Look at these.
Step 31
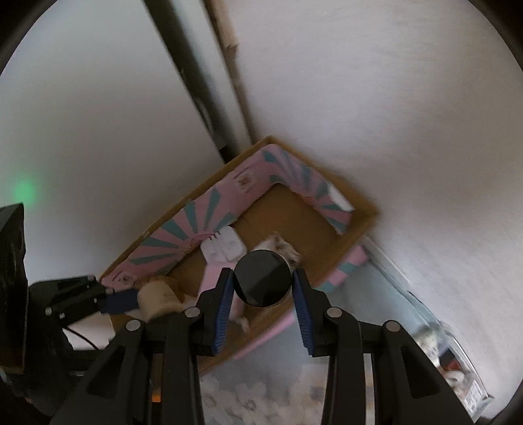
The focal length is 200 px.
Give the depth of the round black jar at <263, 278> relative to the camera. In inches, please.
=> Roughly 4.5 in
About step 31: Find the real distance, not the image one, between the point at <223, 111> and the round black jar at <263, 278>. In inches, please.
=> Roughly 8.9 in
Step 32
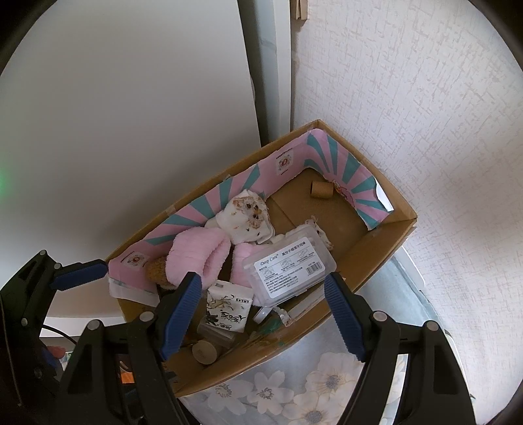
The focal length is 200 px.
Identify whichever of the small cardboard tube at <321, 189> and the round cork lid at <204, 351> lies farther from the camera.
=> The small cardboard tube
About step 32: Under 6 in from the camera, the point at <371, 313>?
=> Yes
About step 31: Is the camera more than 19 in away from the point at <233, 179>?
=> No
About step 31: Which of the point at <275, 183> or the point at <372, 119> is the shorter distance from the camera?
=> The point at <372, 119>
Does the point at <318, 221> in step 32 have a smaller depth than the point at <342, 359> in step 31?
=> No
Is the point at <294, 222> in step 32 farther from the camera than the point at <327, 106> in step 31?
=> Yes
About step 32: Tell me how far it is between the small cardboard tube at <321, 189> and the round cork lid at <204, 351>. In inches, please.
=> Roughly 10.9 in
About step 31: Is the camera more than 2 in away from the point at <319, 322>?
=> Yes
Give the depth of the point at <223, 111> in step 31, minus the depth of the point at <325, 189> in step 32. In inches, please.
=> -1.6 in
